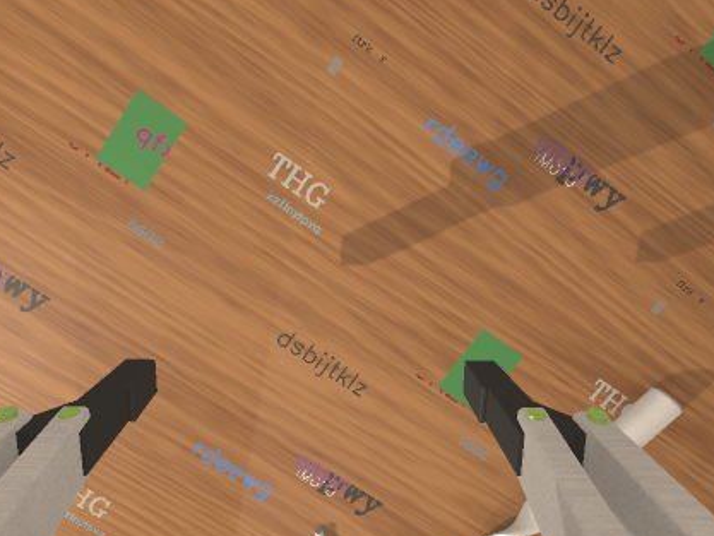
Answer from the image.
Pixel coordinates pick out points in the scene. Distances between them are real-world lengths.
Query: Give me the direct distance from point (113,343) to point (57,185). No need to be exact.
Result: 7 centimetres
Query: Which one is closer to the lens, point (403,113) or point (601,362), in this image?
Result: point (403,113)
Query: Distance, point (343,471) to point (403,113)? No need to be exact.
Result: 16 centimetres
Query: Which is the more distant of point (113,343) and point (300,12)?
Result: point (113,343)
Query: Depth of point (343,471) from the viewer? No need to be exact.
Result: 20 centimetres
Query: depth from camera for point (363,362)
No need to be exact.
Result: 19 centimetres
